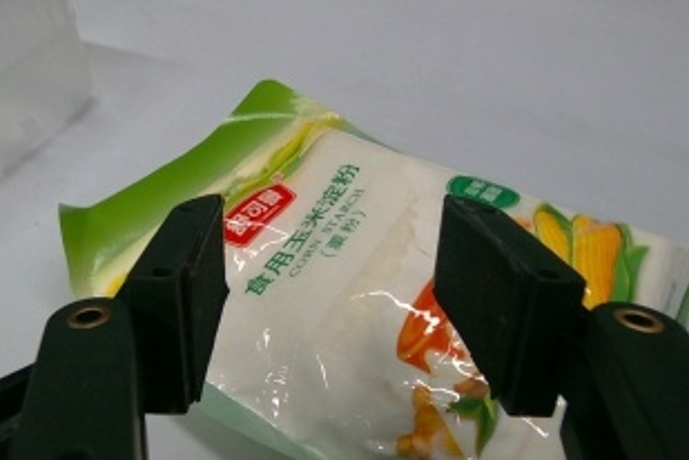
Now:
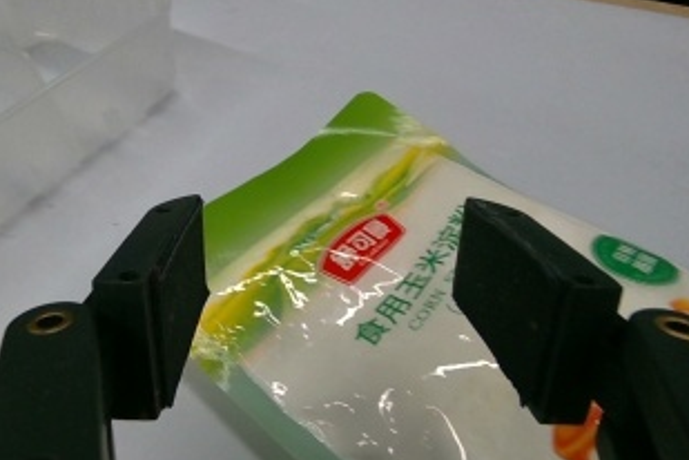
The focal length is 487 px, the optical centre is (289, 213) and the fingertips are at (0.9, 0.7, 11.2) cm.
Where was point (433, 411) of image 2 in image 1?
[303, 343]
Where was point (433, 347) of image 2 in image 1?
[307, 288]
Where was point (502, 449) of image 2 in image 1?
[357, 363]
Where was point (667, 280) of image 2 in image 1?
[508, 204]
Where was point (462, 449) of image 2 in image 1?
[323, 369]
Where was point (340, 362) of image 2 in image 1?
[231, 314]
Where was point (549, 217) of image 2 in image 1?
[416, 167]
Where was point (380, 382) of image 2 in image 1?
[261, 325]
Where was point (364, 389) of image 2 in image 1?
[248, 333]
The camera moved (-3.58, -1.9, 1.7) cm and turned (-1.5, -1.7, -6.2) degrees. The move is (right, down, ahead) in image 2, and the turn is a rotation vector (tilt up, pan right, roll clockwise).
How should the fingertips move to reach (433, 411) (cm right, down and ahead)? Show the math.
Same point in image 1: (303, 343)
Lens distortion: small
With the camera's turn undone = (303, 343) rotated by (1.5, 1.7, 6.2) degrees = (304, 331)
Disparity in x = 304 - 433 = -129 px
Pixels from centre = 304 - 289 = 15 px
Depth = (focal length × move right - pixels from centre × move ahead) / disparity = (487 × (-3.58) - 15 × 1.7) / (-129) = (-1743.46 - 25.5) / (-129) = -1768.96 / (-129) = 13.7 cm
Right of the camera = (x - centre x) × depth / focal length = (433 - 289) × 13.7 / 487 = 4.1 cm
Down from the camera = (y - centre y) × depth / focal length = (411 - 213) × 13.7 / 487 = 5.6 cm
Offset = (right, down, depth) - fingertips = (4.1, 5.6, 13.7) - (0.9, 0.7, 11.2) = (3.2, 4.9, 2.5) cm
Between the fingers? no
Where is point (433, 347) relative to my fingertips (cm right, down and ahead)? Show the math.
Same point in image 1: (307, 288)
Lens distortion: small
With the camera's turn undone = (307, 288) rotated by (1.5, 1.7, 6.2) degrees = (314, 277)
Disparity in x = 314 - 433 = -119 px
Pixels from centre = 314 - 289 = 25 px
Depth = (focal length × move right - pixels from centre × move ahead) / disparity = (487 × (-3.58) - 25 × 1.7) / (-119) = (-1743.46 - 42.5) / (-119) = -1785.96 / (-119) = 15.0 cm
Right of the camera = (x - centre x) × depth / focal length = (433 - 289) × 15.0 / 487 = 4.4 cm
Down from the camera = (y - centre y) × depth / focal length = (347 - 213) × 15.0 / 487 = 4.1 cm
Offset = (right, down, depth) - fingertips = (4.4, 4.1, 15.0) - (0.9, 0.7, 11.2) = (3.5, 3.4, 3.8) cm
Between the fingers? no
